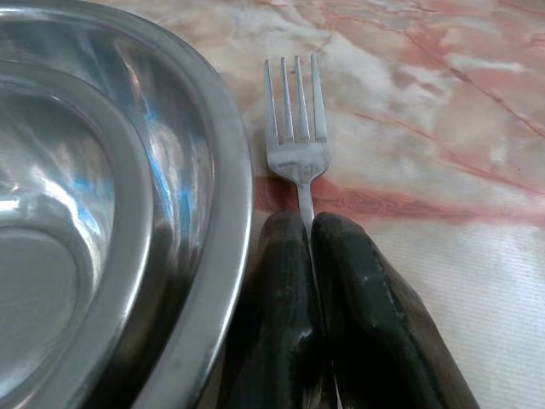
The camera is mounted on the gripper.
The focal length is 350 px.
Need depth of the surface at (434, 271) from the camera. Answer: 4.1 inches
I'd like to know the distance between the surface at (434, 271) and the surface at (448, 169). Answer: 1.8 inches
Of the surface at (58, 195) and the surface at (227, 148), which is a longer way from the camera? Answer: The surface at (58, 195)
If I'm looking through this camera, how far away is the surface at (421, 221)? Answer: 4.6 inches
Tell me the distance between the surface at (421, 221) and the surface at (412, 185). Answer: 0.6 inches
In this image, is the surface at (412, 185) over 2 inches away from the camera? Answer: Yes
How far from the camera would you say the surface at (448, 169) is? Answer: 5.1 inches
Tell me how far it is between the surface at (227, 148) and the surface at (341, 88). Answer: 4.1 inches
